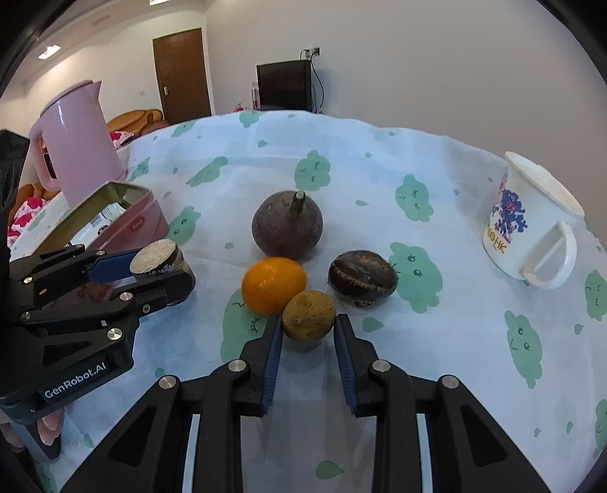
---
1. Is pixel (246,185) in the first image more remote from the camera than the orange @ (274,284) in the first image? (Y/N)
Y.
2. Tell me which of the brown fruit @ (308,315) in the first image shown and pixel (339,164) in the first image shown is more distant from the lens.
Pixel (339,164) in the first image shown.
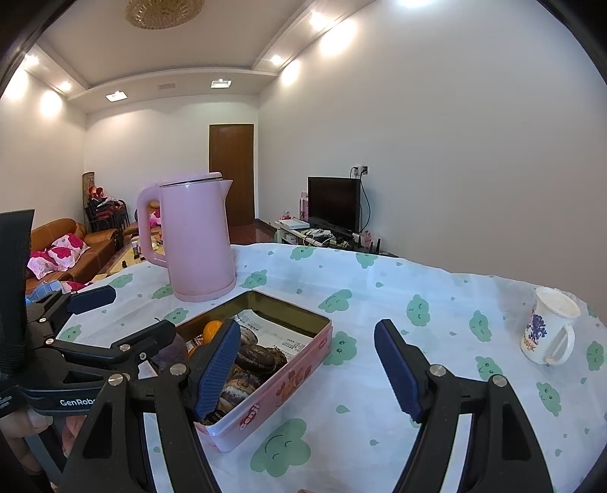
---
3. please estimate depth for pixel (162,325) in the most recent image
13.2 centimetres.
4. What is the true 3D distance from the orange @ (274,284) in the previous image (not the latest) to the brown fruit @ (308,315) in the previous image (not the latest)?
2.9 centimetres.
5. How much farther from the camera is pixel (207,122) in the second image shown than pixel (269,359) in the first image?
340.5 centimetres.
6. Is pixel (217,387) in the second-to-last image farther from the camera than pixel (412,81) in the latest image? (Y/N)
N.
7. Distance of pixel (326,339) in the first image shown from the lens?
13.2 centimetres.
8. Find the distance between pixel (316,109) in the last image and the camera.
218.6 centimetres.
